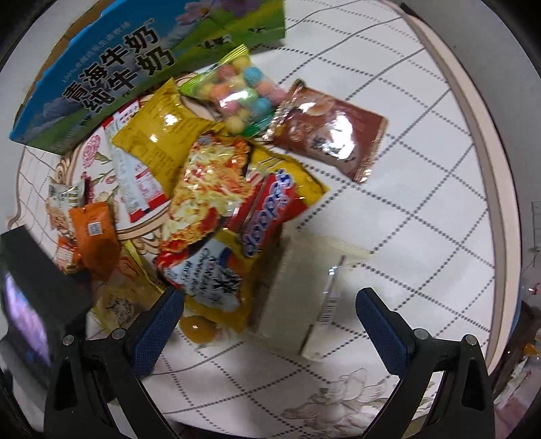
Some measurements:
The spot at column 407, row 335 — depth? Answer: Roughly 0.06 m.
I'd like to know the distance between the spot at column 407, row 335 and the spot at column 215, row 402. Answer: Estimated: 0.19 m.
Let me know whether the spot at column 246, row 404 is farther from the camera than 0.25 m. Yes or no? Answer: no
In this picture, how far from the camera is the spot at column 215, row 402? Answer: About 0.15 m.
